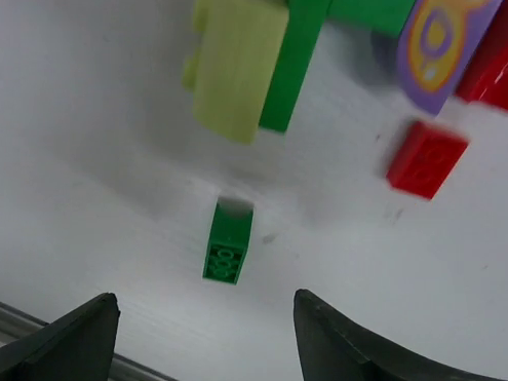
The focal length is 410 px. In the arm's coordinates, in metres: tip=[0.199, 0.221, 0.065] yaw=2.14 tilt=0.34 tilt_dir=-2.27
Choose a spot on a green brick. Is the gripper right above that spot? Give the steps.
Green brick: at (234, 216)
Where the gripper would land: (213, 263)
Gap right in the image ≈ 0.008 m
Gap up in the image ≈ 0.018 m
Image right, in the arm's axes = (cos(yaw), sin(yaw)) = (cos(2.14), sin(2.14)) = (-0.539, 0.842)
Image up, in the arm's axes = (-sin(yaw), cos(yaw)) = (-0.842, -0.539)
Move = gap right · image right + gap up · image up = 0.008 · (-0.539, 0.842) + 0.018 · (-0.842, -0.539) = (-0.019, -0.003) m
Goal = tip + move = (0.199, 0.221) + (-0.019, -0.003) = (0.180, 0.218) m
Distance to move = √((-0.019)² + (-0.003)²) = 0.019 m
Lined up (within 0.02 m)? 0.019 < 0.02, so yes
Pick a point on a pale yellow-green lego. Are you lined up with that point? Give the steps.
Pale yellow-green lego: at (228, 74)
Where the gripper would land: (213, 263)
Gap right in the image ≈ 0.009 m
Gap up in the image ≈ 0.079 m
Image right, in the arm's axes = (cos(yaw), sin(yaw)) = (cos(2.14), sin(2.14)) = (-0.539, 0.842)
Image up, in the arm's axes = (-sin(yaw), cos(yaw)) = (-0.842, -0.539)
Move = gap right · image right + gap up · image up = 0.009 · (-0.539, 0.842) + 0.079 · (-0.842, -0.539) = (-0.071, -0.035) m
Goal = tip + move = (0.199, 0.221) + (-0.071, -0.035) = (0.128, 0.186) m
Distance to move = √((-0.071)² + (-0.035)²) = 0.079 m
Lined up (within 0.02 m)? 0.079 ≥ 0.02, so no
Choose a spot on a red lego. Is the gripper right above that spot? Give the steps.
Red lego: at (430, 152)
Where the gripper would land: (213, 263)
Gap right in the image ≈ 0.075 m
Gap up in the image ≈ 0.050 m
Image right, in the arm's axes = (cos(yaw), sin(yaw)) = (cos(2.14), sin(2.14)) = (-0.539, 0.842)
Image up, in the arm's axes = (-sin(yaw), cos(yaw)) = (-0.842, -0.539)
Move = gap right · image right + gap up · image up = 0.075 · (-0.539, 0.842) + 0.050 · (-0.842, -0.539) = (-0.083, 0.036) m
Goal = tip + move = (0.199, 0.221) + (-0.083, 0.036) = (0.116, 0.257) m
Distance to move = √((-0.083)² + 0.036²) = 0.090 m
Lined up (within 0.02 m)? 0.090 ≥ 0.02, so no
